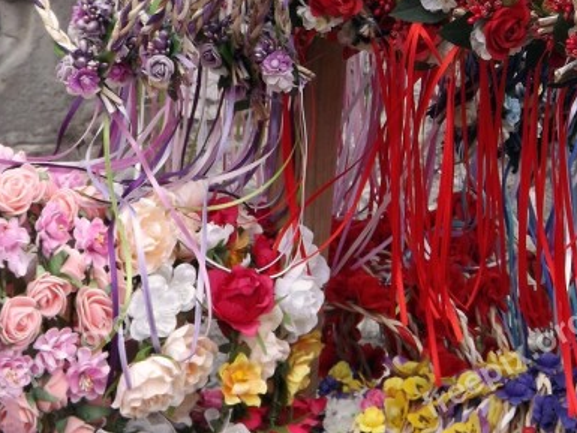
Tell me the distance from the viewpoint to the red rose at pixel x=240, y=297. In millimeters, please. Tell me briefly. It's about 947 millimeters away.
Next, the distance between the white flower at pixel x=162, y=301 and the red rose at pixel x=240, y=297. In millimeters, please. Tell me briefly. Around 34 millimeters, point to point.
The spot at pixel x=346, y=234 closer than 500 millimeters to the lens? No.
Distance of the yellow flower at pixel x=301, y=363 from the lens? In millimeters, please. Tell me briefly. Its depth is about 970 millimeters.
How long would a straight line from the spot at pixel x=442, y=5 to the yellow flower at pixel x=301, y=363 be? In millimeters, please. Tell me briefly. I'd say 171 millimeters.
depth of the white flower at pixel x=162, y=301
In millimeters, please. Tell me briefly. About 934 millimeters from the camera.
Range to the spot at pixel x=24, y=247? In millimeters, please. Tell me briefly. Roughly 925 millimeters.
